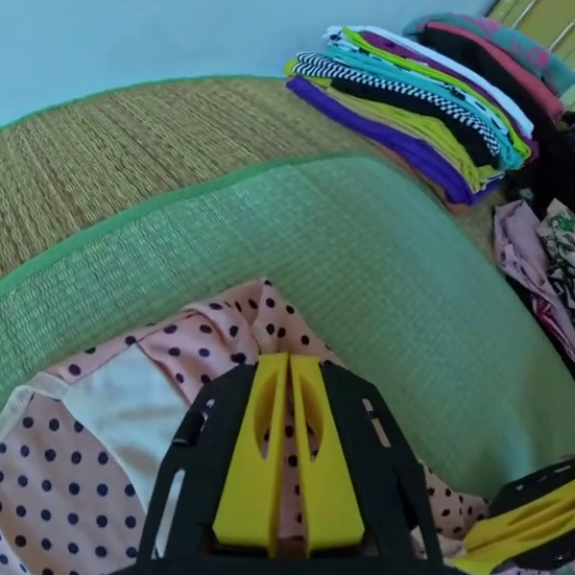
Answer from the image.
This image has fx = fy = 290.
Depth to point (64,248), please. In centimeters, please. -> 19.4
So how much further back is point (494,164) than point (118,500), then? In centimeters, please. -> 27.5
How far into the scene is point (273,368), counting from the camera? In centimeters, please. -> 10.9
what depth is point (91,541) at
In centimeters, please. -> 9.5
